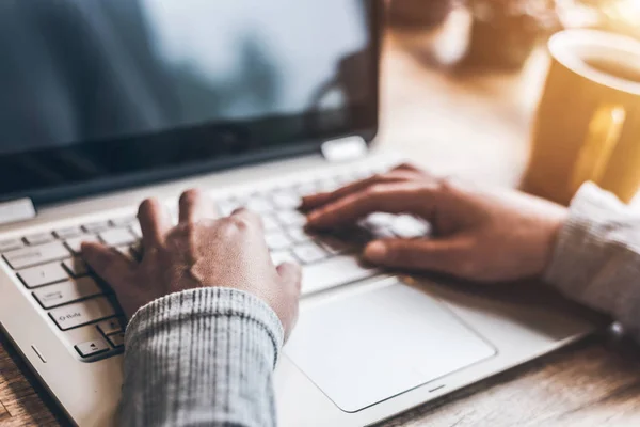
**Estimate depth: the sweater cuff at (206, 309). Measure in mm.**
550

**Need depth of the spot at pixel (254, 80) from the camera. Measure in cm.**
74.6

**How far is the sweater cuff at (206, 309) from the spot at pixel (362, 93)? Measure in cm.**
30.8

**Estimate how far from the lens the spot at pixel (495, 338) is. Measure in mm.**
633

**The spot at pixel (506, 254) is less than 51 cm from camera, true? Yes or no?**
No

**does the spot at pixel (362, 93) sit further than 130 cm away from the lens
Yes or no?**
No

